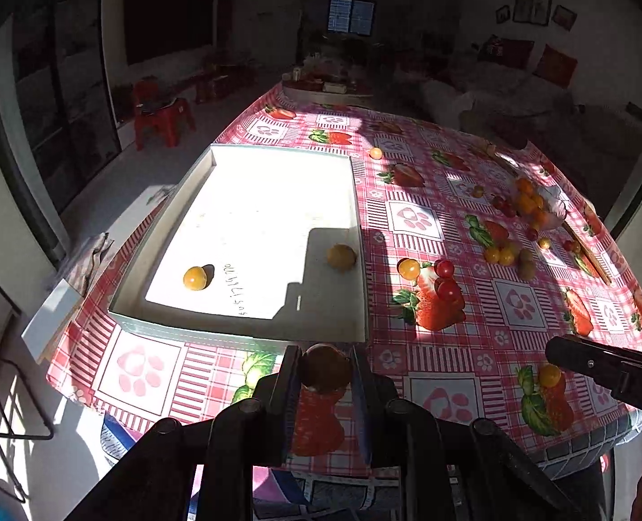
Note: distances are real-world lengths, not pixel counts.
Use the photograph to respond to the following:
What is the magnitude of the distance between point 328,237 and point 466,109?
169.3cm

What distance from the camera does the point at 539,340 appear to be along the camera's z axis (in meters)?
0.23

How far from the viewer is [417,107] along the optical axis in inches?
94.14

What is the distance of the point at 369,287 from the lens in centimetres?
26.1

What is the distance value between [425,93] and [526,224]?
7.791 ft

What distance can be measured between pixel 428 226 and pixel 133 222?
51.67 inches

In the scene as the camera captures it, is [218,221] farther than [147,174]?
No

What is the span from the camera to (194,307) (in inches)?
8.63

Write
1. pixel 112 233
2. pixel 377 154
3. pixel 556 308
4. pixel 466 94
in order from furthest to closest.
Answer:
1. pixel 466 94
2. pixel 112 233
3. pixel 377 154
4. pixel 556 308

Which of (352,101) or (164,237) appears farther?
(352,101)

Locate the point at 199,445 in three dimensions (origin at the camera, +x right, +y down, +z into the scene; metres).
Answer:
(-0.036, 0.053, 0.062)

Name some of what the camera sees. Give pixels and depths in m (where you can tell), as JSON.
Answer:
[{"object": "yellow cherry tomato", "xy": [195, 277], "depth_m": 0.222}, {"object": "small brown round fruit", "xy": [327, 368], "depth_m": 0.105}, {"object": "brownish fruit", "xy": [341, 256], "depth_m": 0.255}, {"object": "white tray", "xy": [233, 331]}]

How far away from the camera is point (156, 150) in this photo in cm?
165.6

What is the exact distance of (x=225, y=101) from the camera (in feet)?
8.30

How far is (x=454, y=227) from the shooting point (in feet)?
1.12

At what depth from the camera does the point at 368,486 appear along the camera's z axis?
13.6 centimetres

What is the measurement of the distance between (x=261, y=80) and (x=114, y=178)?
2943 millimetres

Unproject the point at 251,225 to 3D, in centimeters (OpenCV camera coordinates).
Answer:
(-7.6, -4.0, 29.7)
